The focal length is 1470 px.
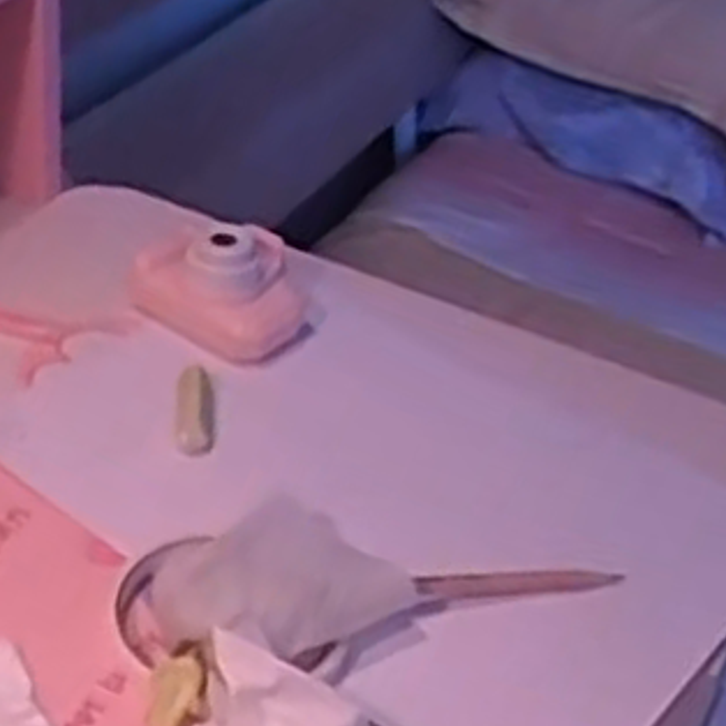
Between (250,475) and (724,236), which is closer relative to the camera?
(250,475)

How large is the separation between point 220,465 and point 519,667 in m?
0.15

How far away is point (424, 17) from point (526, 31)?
10.5 cm

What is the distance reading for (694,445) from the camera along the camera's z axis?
2.177ft

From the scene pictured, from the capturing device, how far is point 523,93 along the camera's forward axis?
1588 mm

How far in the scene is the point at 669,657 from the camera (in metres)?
0.56

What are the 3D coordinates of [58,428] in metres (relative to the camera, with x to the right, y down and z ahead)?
(-0.131, 0.028, 0.626)

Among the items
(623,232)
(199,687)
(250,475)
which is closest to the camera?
(199,687)

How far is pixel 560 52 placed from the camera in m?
1.54

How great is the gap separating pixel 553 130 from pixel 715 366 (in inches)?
14.50

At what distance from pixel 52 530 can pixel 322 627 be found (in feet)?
0.41

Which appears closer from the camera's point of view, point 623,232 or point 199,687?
point 199,687

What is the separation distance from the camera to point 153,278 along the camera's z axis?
0.68 meters

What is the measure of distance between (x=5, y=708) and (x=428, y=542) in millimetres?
191

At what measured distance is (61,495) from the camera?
1.962 feet

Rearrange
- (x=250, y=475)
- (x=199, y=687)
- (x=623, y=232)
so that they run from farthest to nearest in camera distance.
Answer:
(x=623, y=232) > (x=250, y=475) > (x=199, y=687)

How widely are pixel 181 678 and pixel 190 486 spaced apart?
0.383 feet

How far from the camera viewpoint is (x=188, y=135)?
159.7cm

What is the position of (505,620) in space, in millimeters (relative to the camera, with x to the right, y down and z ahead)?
(53, 97, 567)

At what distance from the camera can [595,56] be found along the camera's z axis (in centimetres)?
152.3

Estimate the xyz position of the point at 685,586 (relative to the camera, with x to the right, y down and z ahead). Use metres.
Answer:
(0.125, 0.087, 0.599)

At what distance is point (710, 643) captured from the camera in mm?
578
